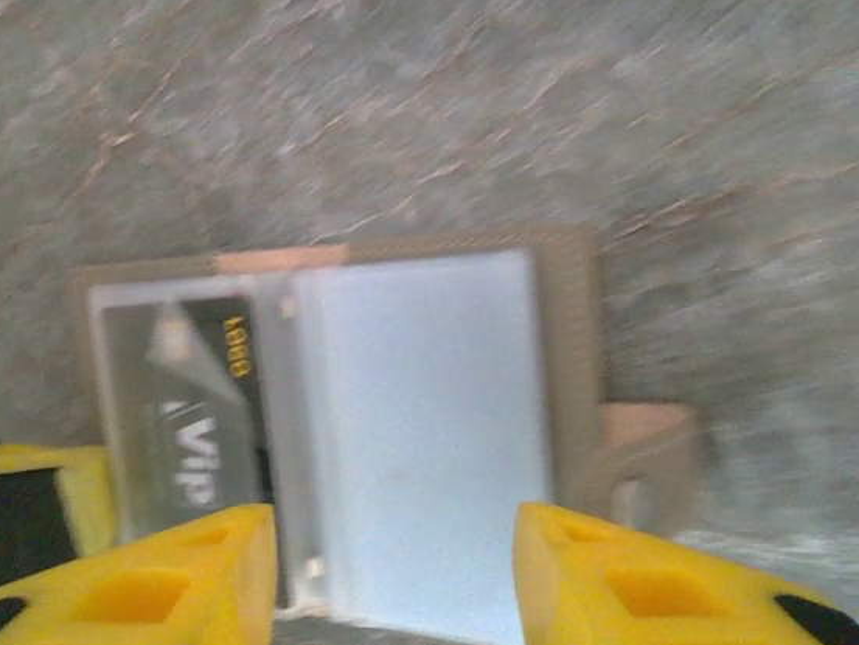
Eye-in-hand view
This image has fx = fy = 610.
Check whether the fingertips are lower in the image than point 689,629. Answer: no
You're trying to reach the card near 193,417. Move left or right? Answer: left
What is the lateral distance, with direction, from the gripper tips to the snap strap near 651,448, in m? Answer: 0.056 to the right
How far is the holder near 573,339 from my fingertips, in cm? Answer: 6.6
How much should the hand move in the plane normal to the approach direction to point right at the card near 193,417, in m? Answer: 0.058 to the left and 0.033 down
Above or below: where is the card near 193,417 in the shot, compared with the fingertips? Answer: above
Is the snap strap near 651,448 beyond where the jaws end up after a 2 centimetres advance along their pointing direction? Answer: yes
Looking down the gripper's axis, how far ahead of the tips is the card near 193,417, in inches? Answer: 2.9
